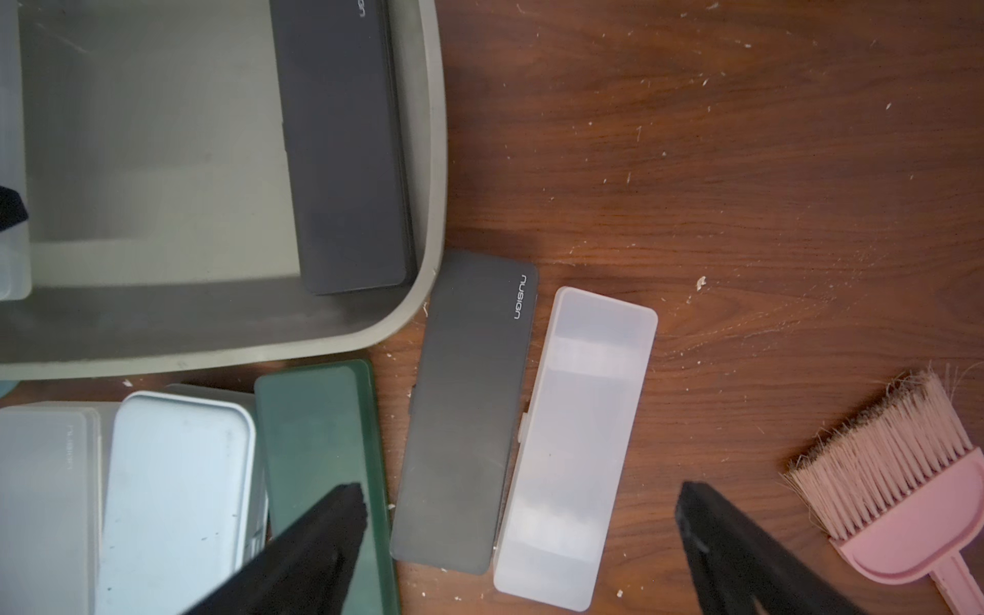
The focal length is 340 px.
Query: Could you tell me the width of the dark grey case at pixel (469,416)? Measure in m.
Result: Just about 0.073 meters.
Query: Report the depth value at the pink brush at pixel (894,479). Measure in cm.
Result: 24.7 centimeters.
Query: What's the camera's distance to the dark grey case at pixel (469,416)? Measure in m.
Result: Maybe 0.229 meters.
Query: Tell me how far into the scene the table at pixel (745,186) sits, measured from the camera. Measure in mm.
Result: The depth is 258 millimeters.
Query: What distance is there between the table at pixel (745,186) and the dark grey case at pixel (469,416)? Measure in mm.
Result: ~255 millimeters
